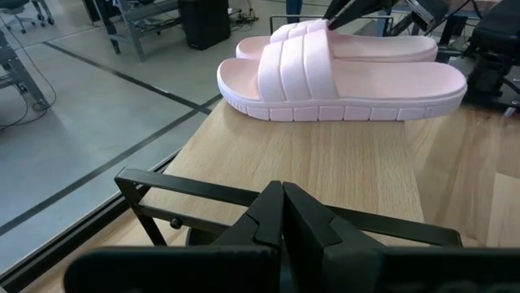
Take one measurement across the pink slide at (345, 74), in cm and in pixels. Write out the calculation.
Actual span: about 25.3 cm
Opposite edges: (217, 76), (461, 74)
Span in pixels = sqrt((461 - 217)^2 + (76 - 74)^2) = 244 px
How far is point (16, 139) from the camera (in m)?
2.022
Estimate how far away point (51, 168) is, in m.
1.751
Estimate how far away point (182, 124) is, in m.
2.097
